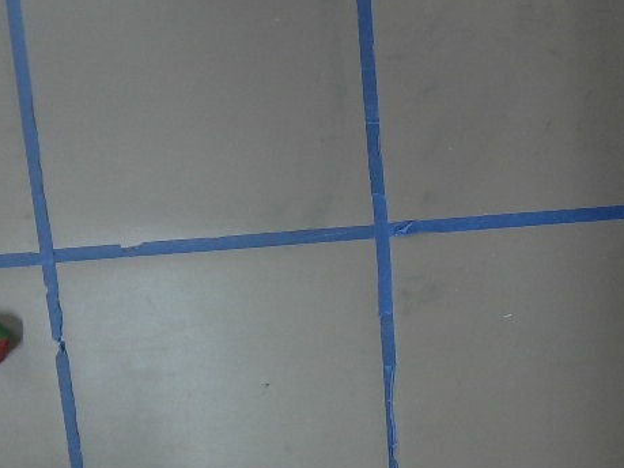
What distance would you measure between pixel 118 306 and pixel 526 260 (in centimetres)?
30.1

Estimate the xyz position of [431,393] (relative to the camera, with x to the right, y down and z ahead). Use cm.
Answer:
(8.9, 12.0, 46.2)

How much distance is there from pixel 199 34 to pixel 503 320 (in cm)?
29.8

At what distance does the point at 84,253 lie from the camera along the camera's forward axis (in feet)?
1.553

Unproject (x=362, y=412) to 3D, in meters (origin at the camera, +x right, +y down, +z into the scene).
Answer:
(0.038, 0.135, 0.467)

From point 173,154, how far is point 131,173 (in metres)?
0.034

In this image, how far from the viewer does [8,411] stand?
485 millimetres

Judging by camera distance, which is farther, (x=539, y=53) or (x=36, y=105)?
(x=36, y=105)

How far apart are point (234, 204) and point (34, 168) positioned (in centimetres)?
14.5

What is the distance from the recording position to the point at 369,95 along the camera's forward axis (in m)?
0.449

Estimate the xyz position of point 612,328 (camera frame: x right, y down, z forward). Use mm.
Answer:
(221, 69, 448)

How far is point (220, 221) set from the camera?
1.523 feet

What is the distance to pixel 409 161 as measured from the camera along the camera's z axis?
451 mm

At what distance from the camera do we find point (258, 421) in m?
0.473

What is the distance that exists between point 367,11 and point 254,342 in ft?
0.817

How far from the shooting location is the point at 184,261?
0.469m

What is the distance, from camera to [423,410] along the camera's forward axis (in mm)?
463

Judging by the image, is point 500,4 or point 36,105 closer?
point 500,4

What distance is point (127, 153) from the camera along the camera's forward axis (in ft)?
1.529

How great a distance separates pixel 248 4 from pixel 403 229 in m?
0.190
